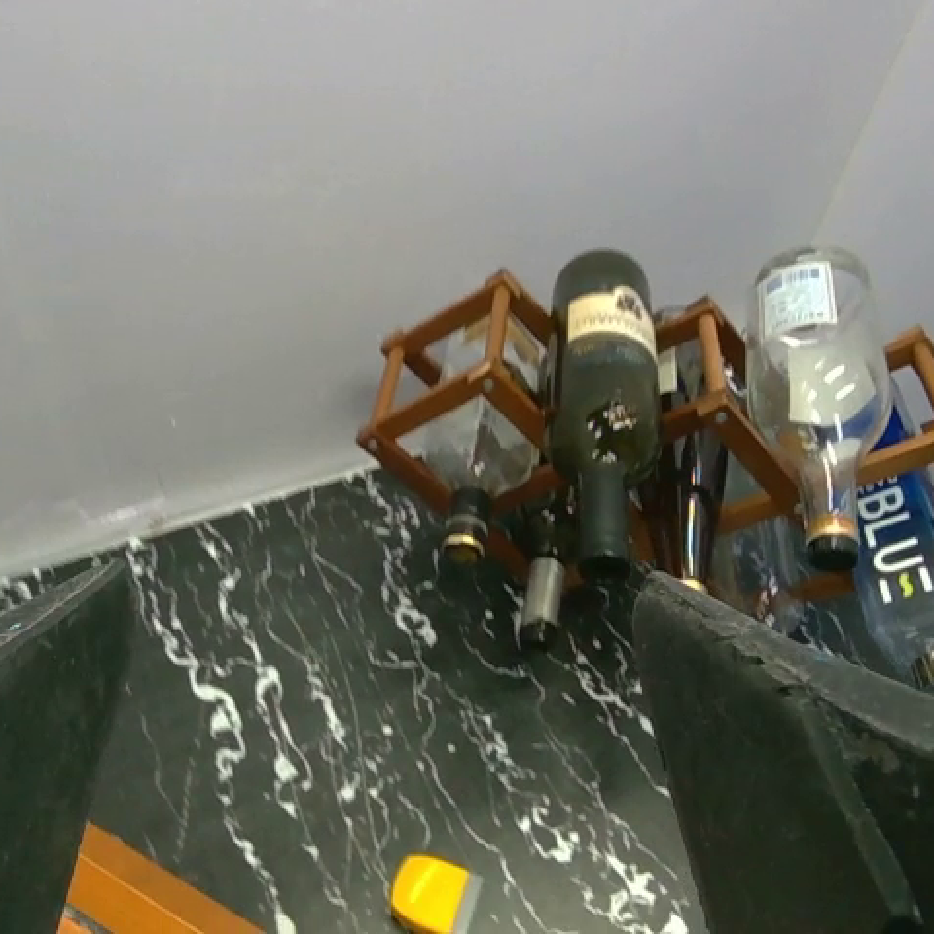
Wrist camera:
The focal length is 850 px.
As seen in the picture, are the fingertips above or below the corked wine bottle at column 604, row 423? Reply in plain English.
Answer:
The fingertips appear below the corked wine bottle at column 604, row 423 in the picture.
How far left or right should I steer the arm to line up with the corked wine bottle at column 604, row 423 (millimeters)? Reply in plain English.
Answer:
Best guess: 133 millimeters right.
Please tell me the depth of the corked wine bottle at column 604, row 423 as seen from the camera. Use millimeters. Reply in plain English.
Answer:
517 millimeters.
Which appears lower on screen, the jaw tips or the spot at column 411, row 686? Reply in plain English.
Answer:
The spot at column 411, row 686 is lower in the image.
